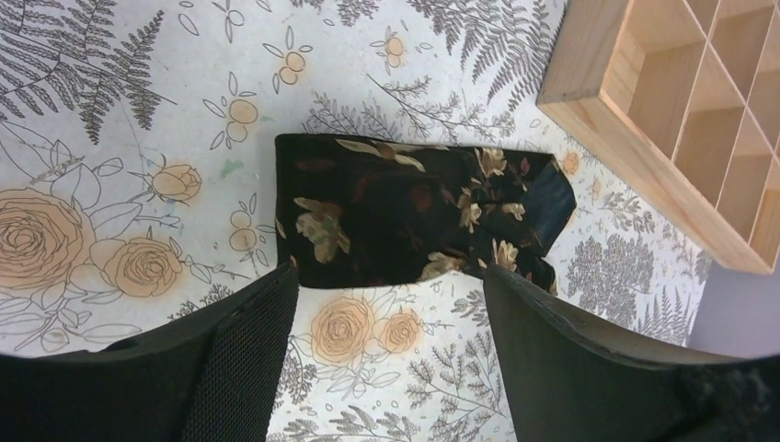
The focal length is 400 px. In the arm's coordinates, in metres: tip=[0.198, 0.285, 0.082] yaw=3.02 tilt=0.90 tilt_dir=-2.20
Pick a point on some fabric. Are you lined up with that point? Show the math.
Fabric: pixel (399, 212)
Spot straight below the gripper: (370, 266)
Offset right in the picture ≈ 0.012 m
Offset up in the picture ≈ 0.022 m
Picture right, in the arm's axes = (cos(yaw), sin(yaw)) = (cos(3.02), sin(3.02)) = (-0.993, 0.121)
Picture up, in the arm's axes = (-sin(yaw), cos(yaw)) = (-0.121, -0.993)
Move = offset right × picture right + offset up × picture up = 0.012 × (-0.993, 0.121) + 0.022 × (-0.121, -0.993) = (-0.015, -0.020) m
Goal = tip + move = (0.198, 0.285) + (-0.015, -0.020) = (0.183, 0.265) m
Length of the move = √((-0.015)² + (-0.020)²) = 0.025 m
Lined up (within 0.02 m)? 0.025 ≥ 0.02, so no
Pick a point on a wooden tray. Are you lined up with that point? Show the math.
Wooden tray: pixel (661, 85)
Spot straight below the gripper: (370, 266)
Offset right in the picture ≈ 0.303 m
Offset up in the picture ≈ 0.114 m
Picture right, in the arm's axes = (cos(yaw), sin(yaw)) = (cos(3.02), sin(3.02)) = (-0.993, 0.121)
Picture up, in the arm's axes = (-sin(yaw), cos(yaw)) = (-0.121, -0.993)
Move = offset right × picture right + offset up × picture up = 0.303 × (-0.993, 0.121) + 0.114 × (-0.121, -0.993) = (-0.315, -0.077) m
Goal = tip + move = (0.198, 0.285) + (-0.315, -0.077) = (-0.117, 0.208) m
Length of the move = √((-0.315)² + (-0.077)²) = 0.324 m
Lined up (within 0.02 m)? 0.324 ≥ 0.02, so no
